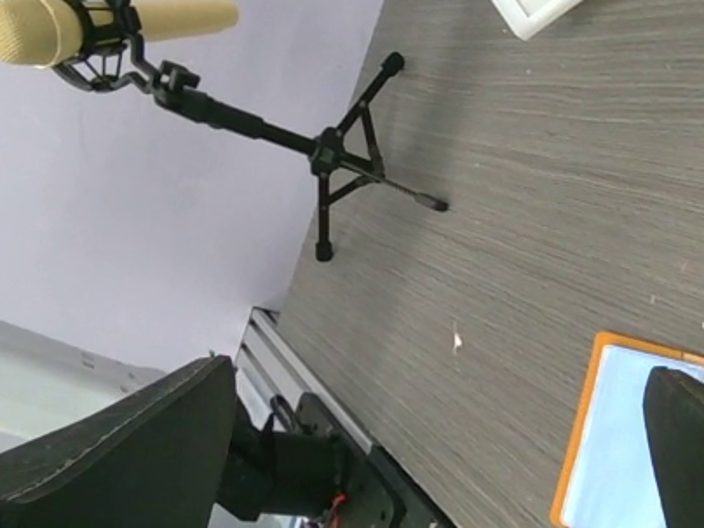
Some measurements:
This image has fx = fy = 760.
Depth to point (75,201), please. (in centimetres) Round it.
77 centimetres from the camera.
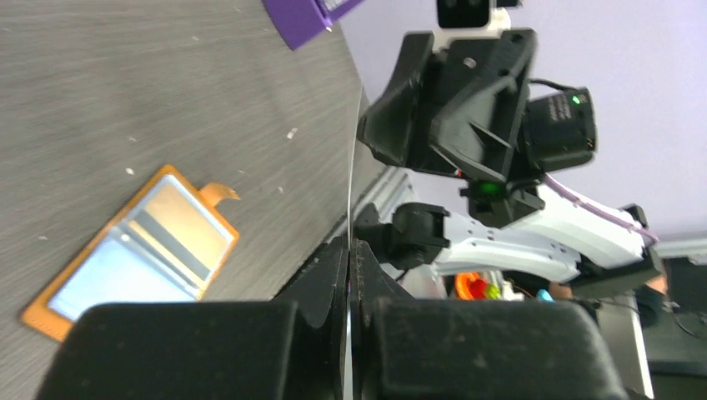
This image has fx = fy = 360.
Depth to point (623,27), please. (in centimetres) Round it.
56 centimetres from the camera.
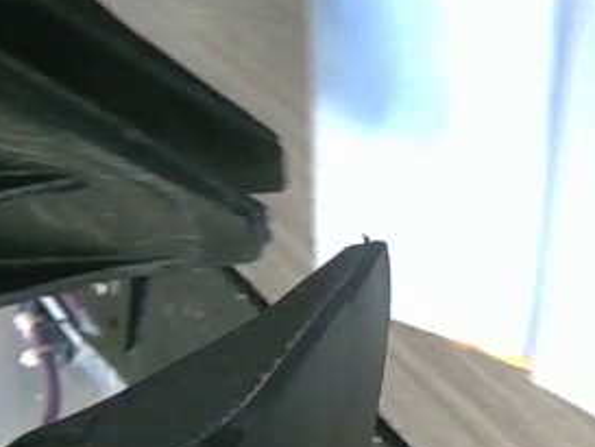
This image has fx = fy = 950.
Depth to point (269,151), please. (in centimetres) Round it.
20 centimetres from the camera.
